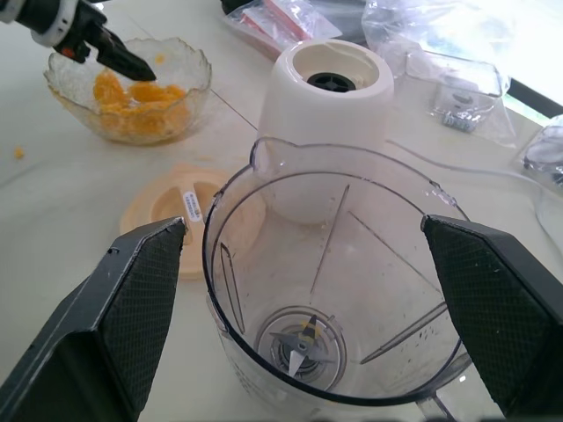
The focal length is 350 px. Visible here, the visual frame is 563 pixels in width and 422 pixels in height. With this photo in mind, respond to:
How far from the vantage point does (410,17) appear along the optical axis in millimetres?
570

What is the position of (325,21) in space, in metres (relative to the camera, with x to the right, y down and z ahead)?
(0.083, -0.322, 0.585)

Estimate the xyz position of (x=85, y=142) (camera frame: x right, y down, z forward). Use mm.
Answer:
(-230, -81, 412)

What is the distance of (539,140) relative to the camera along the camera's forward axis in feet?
1.540

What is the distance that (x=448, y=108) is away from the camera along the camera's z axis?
510mm

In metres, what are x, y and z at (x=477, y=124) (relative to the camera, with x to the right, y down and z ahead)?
(0.295, -0.126, 0.506)

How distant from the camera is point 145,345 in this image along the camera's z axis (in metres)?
0.070

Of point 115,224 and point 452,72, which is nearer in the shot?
point 115,224

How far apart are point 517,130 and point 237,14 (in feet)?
1.574

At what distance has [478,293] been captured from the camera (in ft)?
0.245

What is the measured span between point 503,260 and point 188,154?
15.43 inches

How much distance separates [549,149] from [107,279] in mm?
557

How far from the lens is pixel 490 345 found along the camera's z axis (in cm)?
7.1

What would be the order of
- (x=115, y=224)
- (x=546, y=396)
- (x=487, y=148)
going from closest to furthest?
(x=546, y=396) < (x=115, y=224) < (x=487, y=148)

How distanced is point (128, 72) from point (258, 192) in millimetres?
291

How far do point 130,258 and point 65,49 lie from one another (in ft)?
1.186

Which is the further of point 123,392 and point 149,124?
point 149,124

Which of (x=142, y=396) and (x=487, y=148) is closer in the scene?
(x=142, y=396)

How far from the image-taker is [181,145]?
0.427 metres

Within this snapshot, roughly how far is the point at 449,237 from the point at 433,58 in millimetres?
544

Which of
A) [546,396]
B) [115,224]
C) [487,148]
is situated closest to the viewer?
[546,396]

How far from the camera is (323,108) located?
0.934 feet

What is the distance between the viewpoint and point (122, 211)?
0.357 m
